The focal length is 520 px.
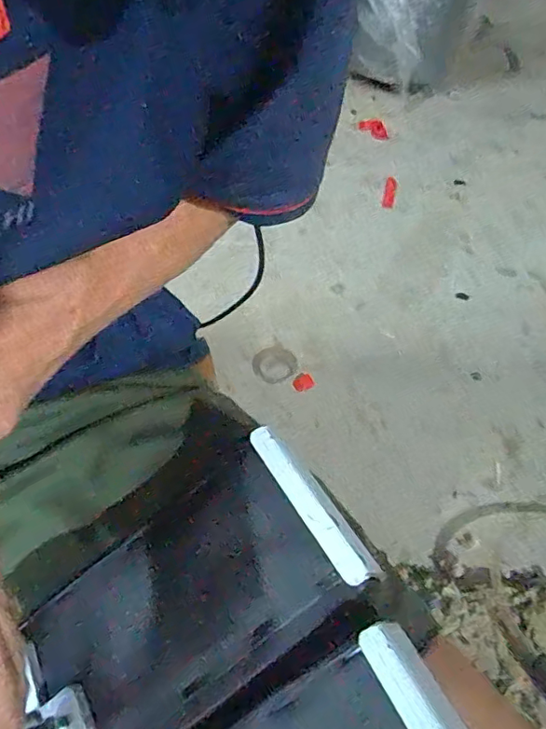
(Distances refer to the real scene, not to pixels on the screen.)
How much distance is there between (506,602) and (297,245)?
0.618 meters

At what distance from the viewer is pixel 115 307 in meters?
0.262

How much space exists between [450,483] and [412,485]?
0.148 ft

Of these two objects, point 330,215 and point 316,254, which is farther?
point 330,215

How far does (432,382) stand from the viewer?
2.375 feet

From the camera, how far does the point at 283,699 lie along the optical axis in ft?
0.785

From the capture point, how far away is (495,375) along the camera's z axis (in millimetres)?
738

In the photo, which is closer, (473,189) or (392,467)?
(392,467)

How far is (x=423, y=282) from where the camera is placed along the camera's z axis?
0.881m

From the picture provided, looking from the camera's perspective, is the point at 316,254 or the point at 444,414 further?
the point at 316,254

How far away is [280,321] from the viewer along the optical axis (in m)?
0.782

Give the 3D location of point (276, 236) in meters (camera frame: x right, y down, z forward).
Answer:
(0.006, -0.221, 0.903)

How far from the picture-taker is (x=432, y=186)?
1076 mm

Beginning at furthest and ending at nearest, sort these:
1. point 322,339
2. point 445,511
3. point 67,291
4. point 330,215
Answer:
point 330,215, point 322,339, point 445,511, point 67,291

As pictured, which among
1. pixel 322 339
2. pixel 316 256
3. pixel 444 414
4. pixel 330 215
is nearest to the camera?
pixel 444 414

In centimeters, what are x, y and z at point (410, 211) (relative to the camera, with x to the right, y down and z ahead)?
(26.4, -29.5, 100.5)

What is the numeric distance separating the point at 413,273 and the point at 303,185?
25.63 inches

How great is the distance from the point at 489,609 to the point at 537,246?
26.74 inches

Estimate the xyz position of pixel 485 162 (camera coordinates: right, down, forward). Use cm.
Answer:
(45.9, -43.5, 112.5)

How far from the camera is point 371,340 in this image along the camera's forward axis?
2.548 feet

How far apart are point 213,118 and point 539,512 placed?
557 millimetres

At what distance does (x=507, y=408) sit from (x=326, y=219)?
0.480 m

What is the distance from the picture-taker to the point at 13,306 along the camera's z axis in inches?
8.76
